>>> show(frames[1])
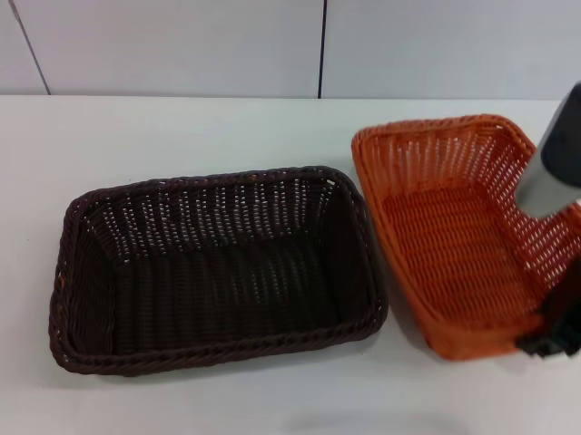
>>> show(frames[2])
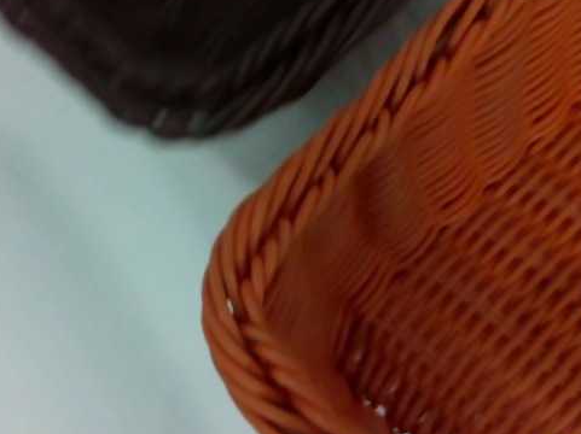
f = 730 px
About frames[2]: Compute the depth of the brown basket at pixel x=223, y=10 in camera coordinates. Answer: 270 millimetres
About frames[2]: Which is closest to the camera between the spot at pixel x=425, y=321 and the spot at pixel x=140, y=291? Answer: The spot at pixel x=425, y=321
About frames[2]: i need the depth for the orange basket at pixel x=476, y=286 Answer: 236 millimetres
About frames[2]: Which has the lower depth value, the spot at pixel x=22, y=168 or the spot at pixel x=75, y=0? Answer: The spot at pixel x=75, y=0
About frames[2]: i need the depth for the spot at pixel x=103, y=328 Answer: 269 millimetres
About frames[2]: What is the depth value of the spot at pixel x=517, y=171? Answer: 242 millimetres
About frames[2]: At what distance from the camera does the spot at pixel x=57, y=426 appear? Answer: 263 millimetres
